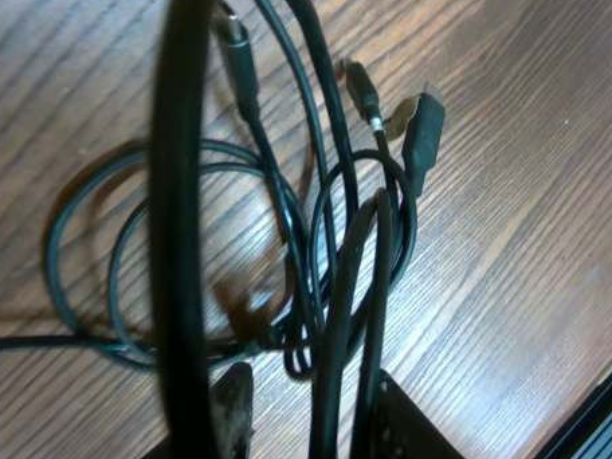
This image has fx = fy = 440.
<question>Which has the larger depth value, the spot at (118, 440) or the spot at (275, 50)?</question>
<answer>the spot at (118, 440)</answer>
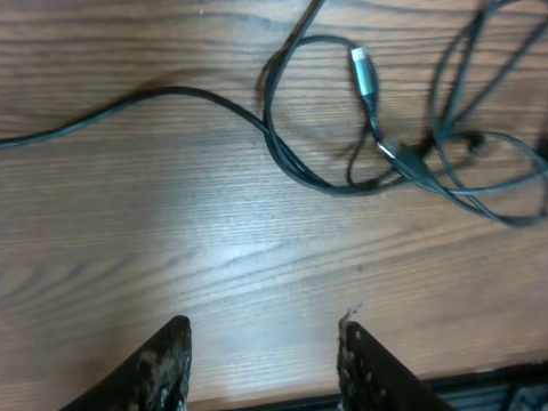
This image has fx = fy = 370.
<question>Which has the larger depth value, the spot at (270, 71) or the spot at (419, 356)?</question>
<answer>the spot at (419, 356)</answer>
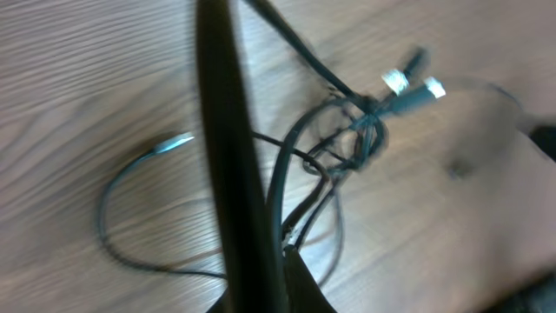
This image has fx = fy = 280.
<question>Which has the larger depth value, the spot at (39, 76) or the spot at (512, 238)?</question>
<answer>the spot at (512, 238)</answer>
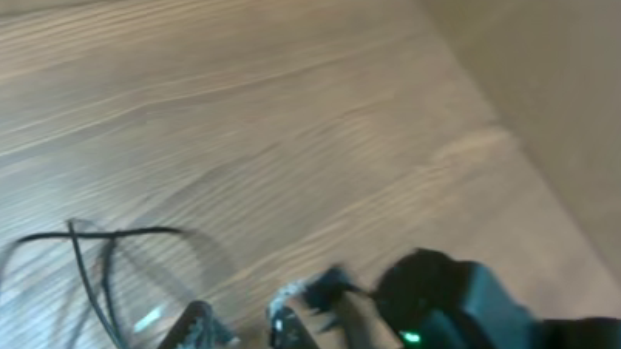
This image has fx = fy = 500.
<question>Which has the larger depth value, the spot at (118, 301) or the spot at (82, 34)?</question>
<answer>the spot at (82, 34)</answer>
